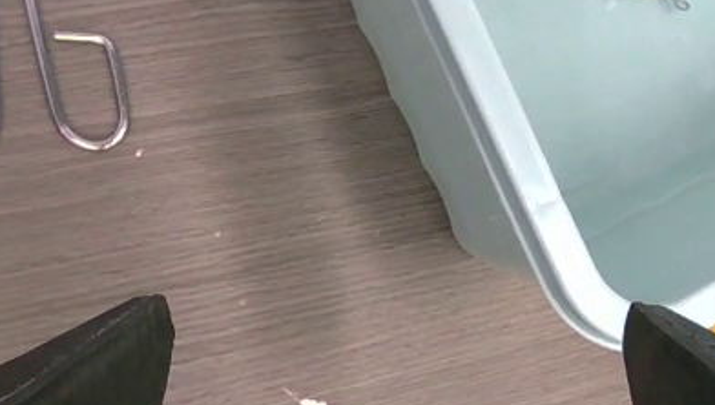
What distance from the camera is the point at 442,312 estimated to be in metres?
0.348

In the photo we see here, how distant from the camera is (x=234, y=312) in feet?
1.082

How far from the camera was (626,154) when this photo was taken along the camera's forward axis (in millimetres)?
364

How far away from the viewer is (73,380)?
0.107 meters

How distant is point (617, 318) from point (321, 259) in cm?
15.8

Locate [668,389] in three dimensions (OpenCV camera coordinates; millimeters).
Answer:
(49, 29, 119)

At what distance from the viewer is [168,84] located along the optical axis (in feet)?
1.085

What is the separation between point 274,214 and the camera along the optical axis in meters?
0.336

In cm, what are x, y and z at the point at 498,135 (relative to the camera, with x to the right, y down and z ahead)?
(3.7, -1.7, 20.4)

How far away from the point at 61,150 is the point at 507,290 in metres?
0.198

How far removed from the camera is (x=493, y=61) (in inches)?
8.07

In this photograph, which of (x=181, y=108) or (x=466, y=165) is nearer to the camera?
(x=466, y=165)

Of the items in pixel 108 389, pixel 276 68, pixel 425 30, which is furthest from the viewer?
pixel 276 68

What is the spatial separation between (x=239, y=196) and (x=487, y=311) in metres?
0.121

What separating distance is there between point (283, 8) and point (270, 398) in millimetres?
166

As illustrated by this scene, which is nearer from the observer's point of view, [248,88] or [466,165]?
[466,165]

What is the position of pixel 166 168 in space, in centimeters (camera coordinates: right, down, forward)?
(-7.7, -1.4, 32.9)

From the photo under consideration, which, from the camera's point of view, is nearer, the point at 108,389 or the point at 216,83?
the point at 108,389

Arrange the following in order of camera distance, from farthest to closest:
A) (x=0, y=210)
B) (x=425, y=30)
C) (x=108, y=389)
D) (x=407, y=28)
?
(x=0, y=210), (x=407, y=28), (x=425, y=30), (x=108, y=389)

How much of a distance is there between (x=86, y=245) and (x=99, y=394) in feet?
0.710

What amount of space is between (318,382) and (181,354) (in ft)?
0.189

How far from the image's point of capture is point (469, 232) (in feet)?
1.054

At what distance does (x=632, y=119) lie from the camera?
36.7 cm
